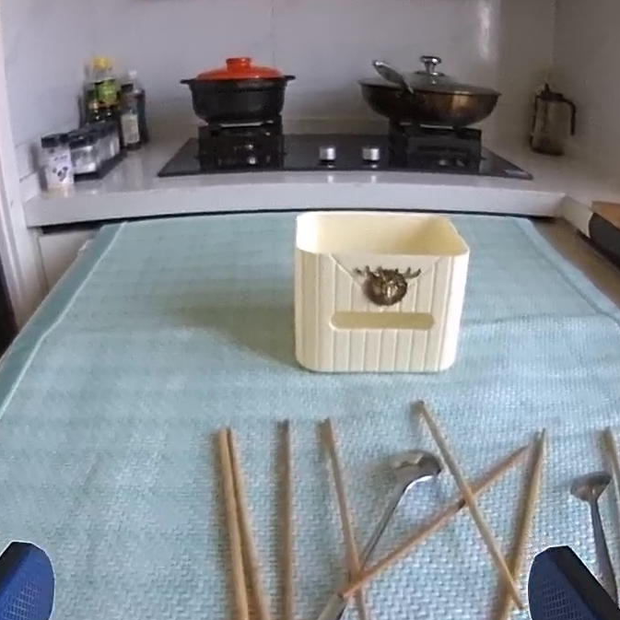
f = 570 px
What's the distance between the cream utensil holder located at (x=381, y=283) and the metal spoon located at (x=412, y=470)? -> Somewhere around 172 mm.
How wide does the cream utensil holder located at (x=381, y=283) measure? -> Approximately 157 mm.
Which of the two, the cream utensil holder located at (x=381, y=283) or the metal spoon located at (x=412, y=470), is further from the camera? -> It's the cream utensil holder.
